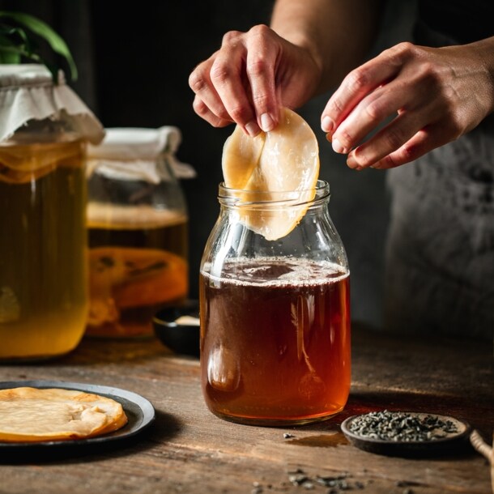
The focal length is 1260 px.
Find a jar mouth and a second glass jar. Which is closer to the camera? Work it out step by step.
Jar mouth: at (274, 196), depth ≈ 90.7 cm
Second glass jar: at (134, 232), depth ≈ 120.0 cm
Depths: 90.7 < 120.0
Answer: jar mouth
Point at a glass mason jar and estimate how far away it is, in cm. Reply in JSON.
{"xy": [274, 312], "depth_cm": 89.5}
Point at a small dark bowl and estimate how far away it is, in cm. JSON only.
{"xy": [179, 330], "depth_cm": 109.9}
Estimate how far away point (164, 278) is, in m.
1.205
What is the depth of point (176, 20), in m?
1.628
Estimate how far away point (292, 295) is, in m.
0.894
